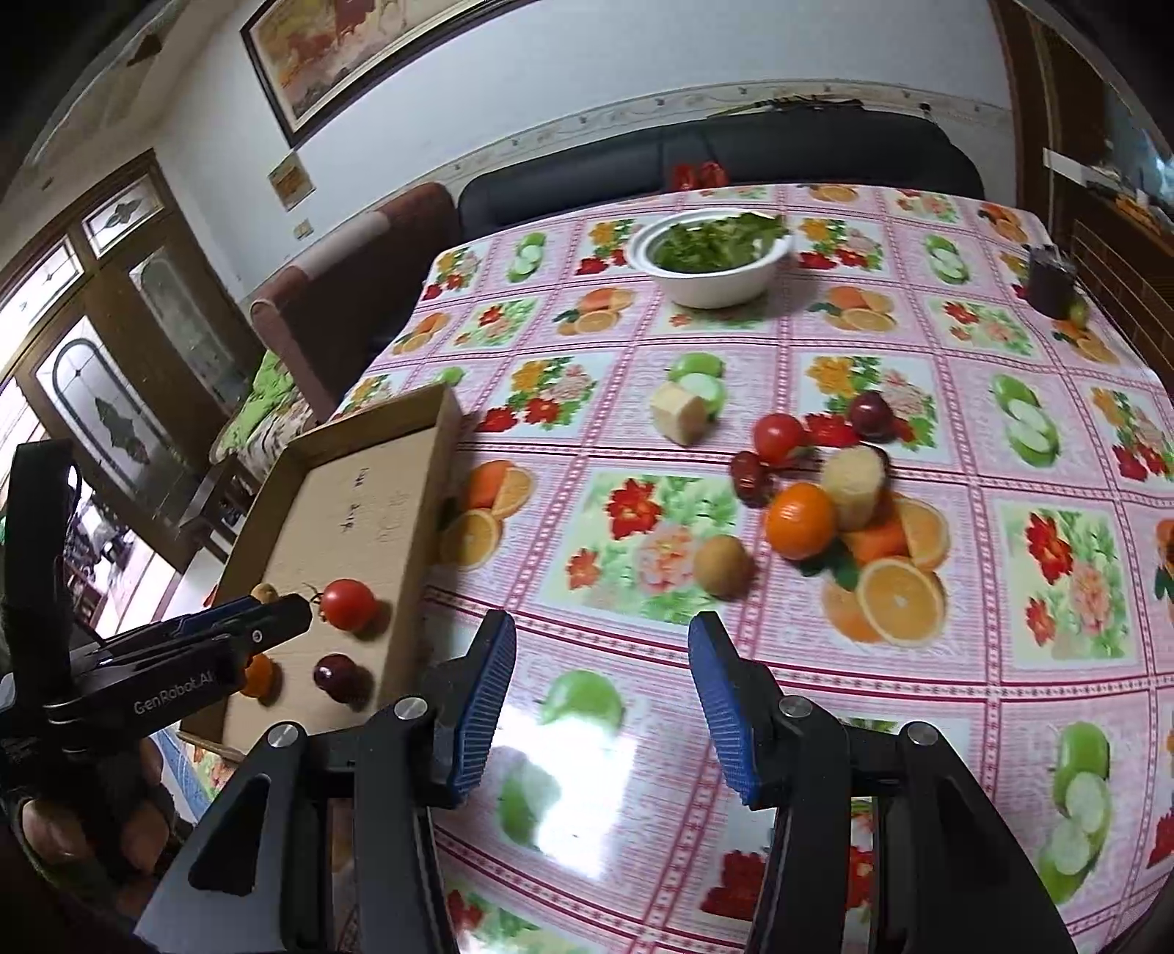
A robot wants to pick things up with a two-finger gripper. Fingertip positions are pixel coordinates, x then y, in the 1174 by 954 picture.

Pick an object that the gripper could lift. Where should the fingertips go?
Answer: [[330, 634], [390, 592]]

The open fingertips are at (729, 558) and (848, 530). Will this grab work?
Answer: No

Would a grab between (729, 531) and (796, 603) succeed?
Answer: No

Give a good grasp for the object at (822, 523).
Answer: [[751, 498], [901, 539]]

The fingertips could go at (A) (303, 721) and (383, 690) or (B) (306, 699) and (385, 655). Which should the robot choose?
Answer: B

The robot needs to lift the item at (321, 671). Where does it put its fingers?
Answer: [[312, 688], [379, 672]]

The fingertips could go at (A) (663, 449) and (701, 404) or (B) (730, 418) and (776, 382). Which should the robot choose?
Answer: A

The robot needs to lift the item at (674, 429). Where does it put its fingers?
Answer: [[641, 434], [725, 416]]

